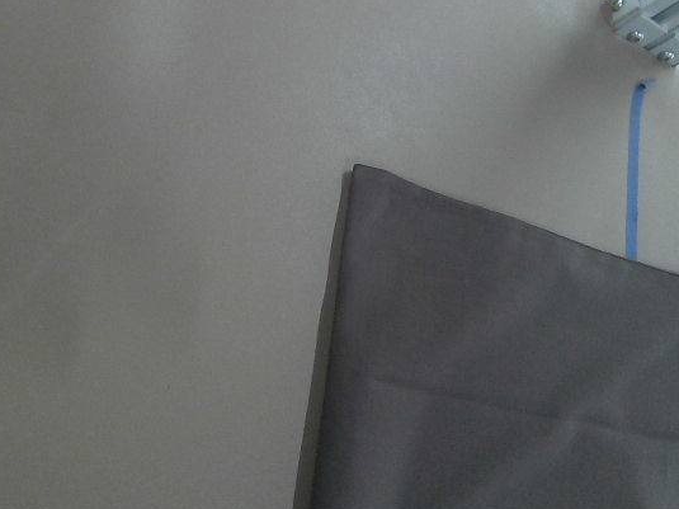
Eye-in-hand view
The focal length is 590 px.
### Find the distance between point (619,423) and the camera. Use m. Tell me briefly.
Point (619,423) sits 0.351 metres from the camera.

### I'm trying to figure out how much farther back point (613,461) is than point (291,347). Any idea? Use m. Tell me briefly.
The extra depth of point (613,461) over point (291,347) is 0.071 metres.

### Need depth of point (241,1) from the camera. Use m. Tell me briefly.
Point (241,1) sits 0.299 metres from the camera.

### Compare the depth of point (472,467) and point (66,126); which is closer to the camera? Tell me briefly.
Of point (472,467) and point (66,126), the camera is closer to point (66,126).

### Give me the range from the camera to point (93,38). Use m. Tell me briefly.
Point (93,38) sits 0.260 metres from the camera.

